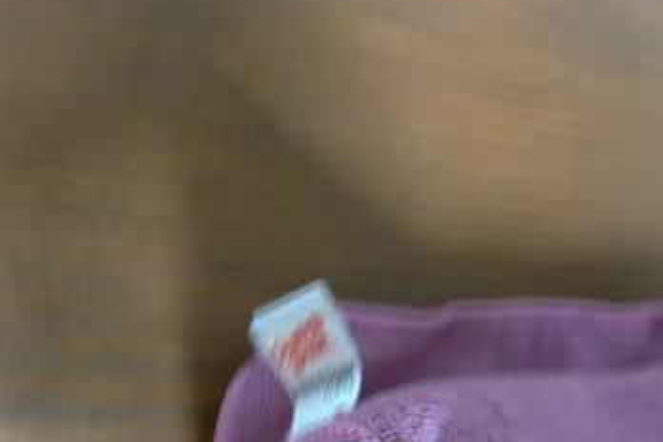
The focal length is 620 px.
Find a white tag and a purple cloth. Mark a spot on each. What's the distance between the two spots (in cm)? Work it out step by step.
White tag: at (300, 330), depth ≈ 17.8 cm
Purple cloth: at (601, 418), depth ≈ 20.5 cm
Gap in the image plane ≈ 10.2 cm
Depth gap = 20.5 - 17.8 = 2.7 cm
Straight-line distance = sqrt(gap in the image plane^2 + depth gap^2) = sqrt(10.2^2 + 2.7^2) = 10.6 cm
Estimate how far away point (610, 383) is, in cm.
21.6
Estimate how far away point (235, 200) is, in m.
0.185
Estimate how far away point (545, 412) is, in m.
0.199
